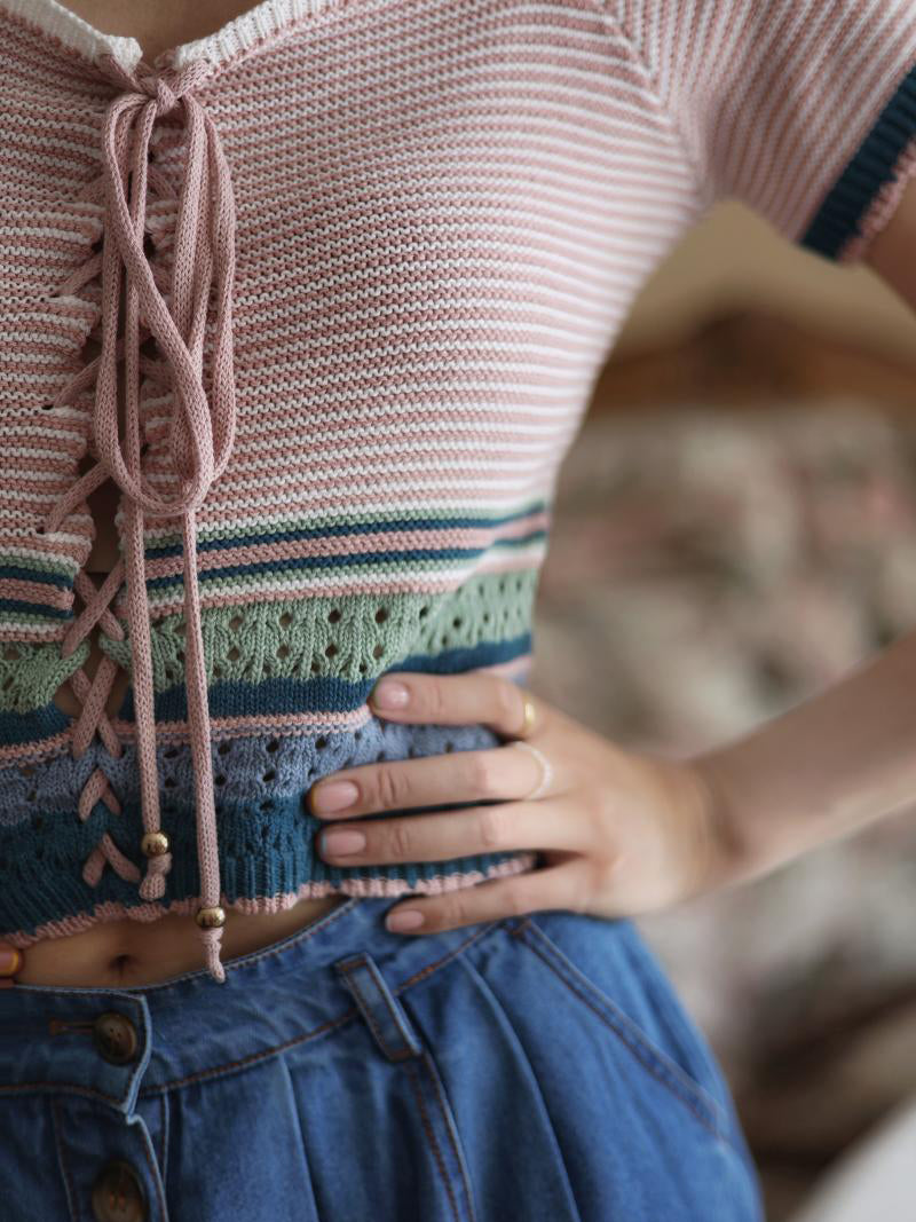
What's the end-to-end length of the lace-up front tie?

33.2 centimeters.

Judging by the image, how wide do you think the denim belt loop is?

1.4 centimeters.

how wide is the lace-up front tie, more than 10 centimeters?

No.

